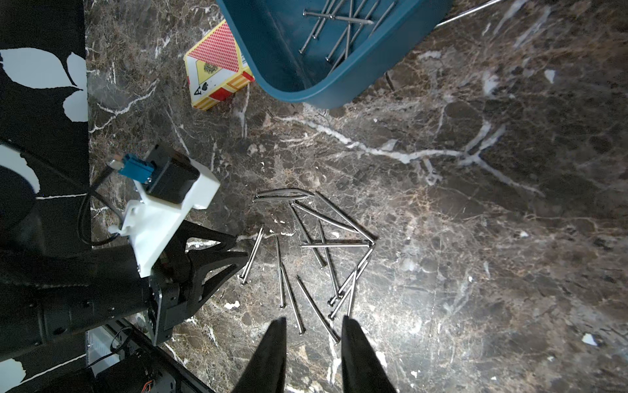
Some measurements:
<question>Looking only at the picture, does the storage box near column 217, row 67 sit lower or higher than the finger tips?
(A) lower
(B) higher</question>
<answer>B</answer>
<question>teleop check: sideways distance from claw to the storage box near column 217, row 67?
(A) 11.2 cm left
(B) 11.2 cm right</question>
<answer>A</answer>
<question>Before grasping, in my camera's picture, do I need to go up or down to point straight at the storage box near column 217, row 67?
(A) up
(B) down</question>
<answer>A</answer>
